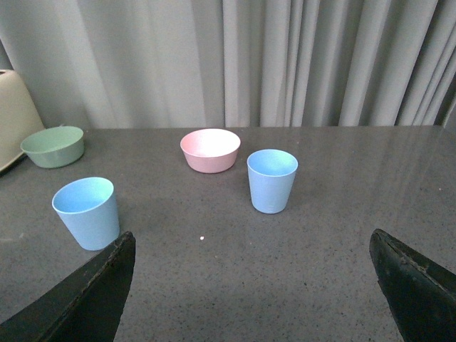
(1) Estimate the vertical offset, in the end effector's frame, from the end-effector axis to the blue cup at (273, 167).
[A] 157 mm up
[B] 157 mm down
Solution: B
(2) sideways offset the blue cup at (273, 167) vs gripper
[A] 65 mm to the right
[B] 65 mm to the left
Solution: A
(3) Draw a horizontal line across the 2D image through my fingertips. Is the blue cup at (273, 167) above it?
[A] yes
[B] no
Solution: A
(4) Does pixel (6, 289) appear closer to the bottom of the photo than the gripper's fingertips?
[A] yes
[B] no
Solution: A
